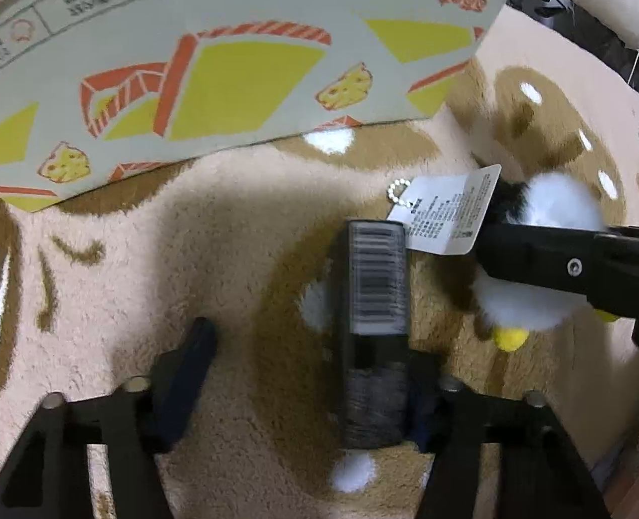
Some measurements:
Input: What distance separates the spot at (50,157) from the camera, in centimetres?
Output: 8.4 centimetres
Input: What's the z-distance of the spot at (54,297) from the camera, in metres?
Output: 0.106 metres
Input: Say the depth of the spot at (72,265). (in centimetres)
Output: 11.2 centimetres
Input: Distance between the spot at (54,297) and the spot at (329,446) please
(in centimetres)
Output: 14.2 centimetres
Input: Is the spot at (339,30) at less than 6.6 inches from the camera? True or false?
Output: True
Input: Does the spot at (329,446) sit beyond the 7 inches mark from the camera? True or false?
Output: False
